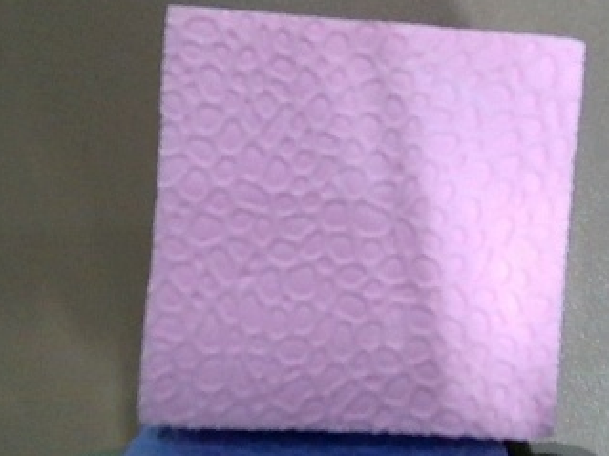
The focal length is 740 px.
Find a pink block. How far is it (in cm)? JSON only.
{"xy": [367, 178], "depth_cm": 10.1}
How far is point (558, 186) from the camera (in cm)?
10.3
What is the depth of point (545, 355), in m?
0.104
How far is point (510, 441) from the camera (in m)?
0.120
